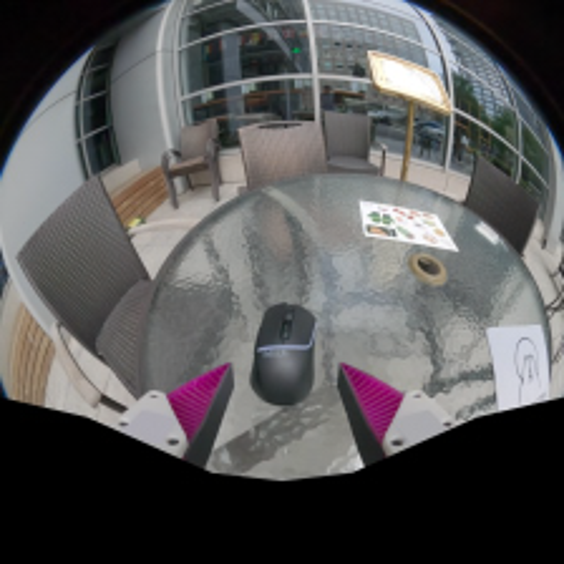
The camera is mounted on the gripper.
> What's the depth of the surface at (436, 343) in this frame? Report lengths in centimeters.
~21.9 cm
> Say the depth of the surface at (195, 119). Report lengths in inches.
~91.7 in
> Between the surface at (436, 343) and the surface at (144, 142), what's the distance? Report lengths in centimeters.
~344.0 cm
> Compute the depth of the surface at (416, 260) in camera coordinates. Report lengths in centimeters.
~32.4 cm
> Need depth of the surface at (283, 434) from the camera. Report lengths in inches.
~6.8 in
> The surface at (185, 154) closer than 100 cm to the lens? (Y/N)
N
